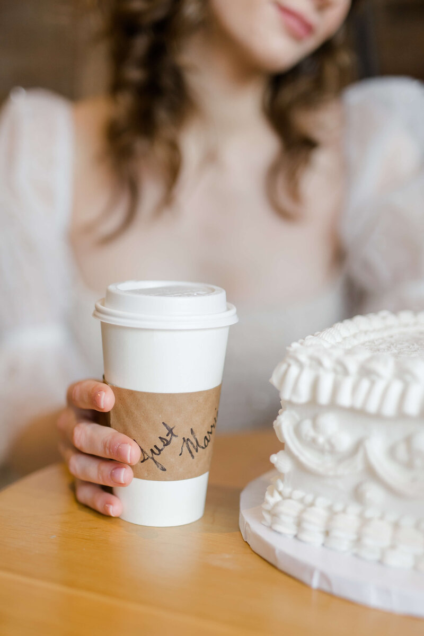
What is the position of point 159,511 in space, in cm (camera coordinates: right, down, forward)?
(-4, 16, 46)

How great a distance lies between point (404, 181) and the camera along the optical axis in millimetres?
1172

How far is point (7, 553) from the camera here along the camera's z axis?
415 millimetres

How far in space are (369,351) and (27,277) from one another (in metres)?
0.82

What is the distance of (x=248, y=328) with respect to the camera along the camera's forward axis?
1.14 m

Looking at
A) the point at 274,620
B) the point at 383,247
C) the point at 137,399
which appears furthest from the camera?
the point at 383,247

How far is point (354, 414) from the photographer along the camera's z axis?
0.39m

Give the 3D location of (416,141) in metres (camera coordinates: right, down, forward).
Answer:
(0.44, -0.38, 1.20)

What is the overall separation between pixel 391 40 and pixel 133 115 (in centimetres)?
93

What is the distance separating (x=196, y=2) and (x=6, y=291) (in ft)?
2.22

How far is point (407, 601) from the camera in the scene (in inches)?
13.6

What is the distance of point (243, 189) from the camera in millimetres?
1210

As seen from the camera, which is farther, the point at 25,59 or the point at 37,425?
the point at 25,59

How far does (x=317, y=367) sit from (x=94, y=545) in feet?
0.73

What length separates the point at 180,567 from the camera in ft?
1.30

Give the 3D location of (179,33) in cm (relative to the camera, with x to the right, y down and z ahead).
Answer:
(-6, -57, 111)

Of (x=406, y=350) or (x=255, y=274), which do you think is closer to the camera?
(x=406, y=350)

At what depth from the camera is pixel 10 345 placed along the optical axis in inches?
42.1

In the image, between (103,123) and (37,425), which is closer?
(37,425)

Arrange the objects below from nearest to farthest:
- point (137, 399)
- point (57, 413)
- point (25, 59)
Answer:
1. point (137, 399)
2. point (57, 413)
3. point (25, 59)

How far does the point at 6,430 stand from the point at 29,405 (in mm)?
58

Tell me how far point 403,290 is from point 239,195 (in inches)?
16.3

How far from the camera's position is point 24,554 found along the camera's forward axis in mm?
415
